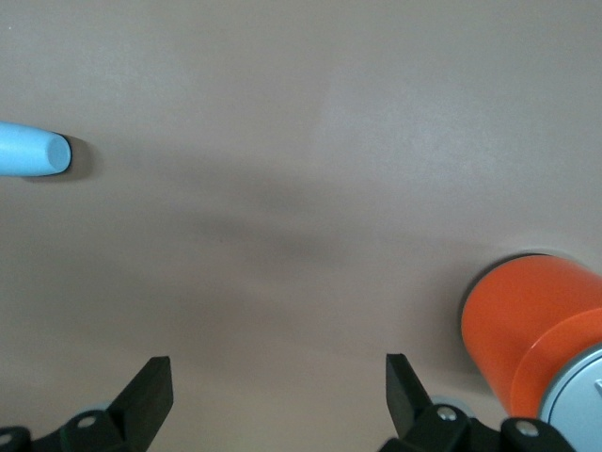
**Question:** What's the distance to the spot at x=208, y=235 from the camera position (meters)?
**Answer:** 0.529 m

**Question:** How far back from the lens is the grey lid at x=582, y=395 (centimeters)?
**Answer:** 28.8 cm

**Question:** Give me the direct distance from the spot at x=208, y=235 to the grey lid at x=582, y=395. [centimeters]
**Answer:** 45.0 cm

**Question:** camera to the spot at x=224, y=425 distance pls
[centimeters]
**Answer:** 58.9 cm

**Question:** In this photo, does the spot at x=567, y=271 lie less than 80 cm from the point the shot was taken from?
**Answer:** yes

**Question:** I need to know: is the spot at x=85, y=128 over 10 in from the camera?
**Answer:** yes

